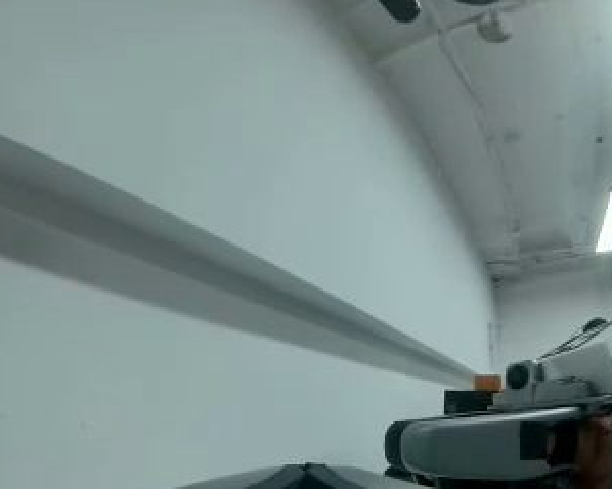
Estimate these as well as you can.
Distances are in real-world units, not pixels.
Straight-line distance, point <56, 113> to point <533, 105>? Approx. 2.88m
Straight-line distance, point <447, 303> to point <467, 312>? Approx. 0.74m
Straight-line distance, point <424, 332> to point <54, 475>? Approx. 1.61m
